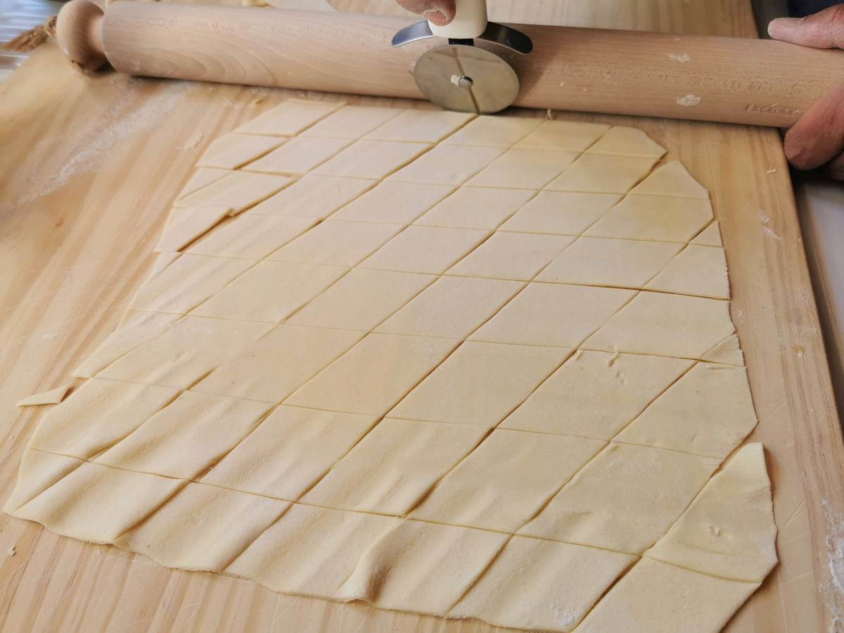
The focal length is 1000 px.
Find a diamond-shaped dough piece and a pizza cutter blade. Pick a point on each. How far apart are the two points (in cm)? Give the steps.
Diamond-shaped dough piece: at (624, 498), depth ≈ 46.9 cm
Pizza cutter blade: at (465, 79), depth ≈ 59.6 cm
Offset across the image ≈ 23.6 cm
Depth offset = 59.6 − 46.9 = 12.7 cm
Distance = √(offset across the image² + depth offset²) = √(23.6² + 12.7²) = 26.8 cm
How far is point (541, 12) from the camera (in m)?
0.688
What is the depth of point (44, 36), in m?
0.712
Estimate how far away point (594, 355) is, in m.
0.510
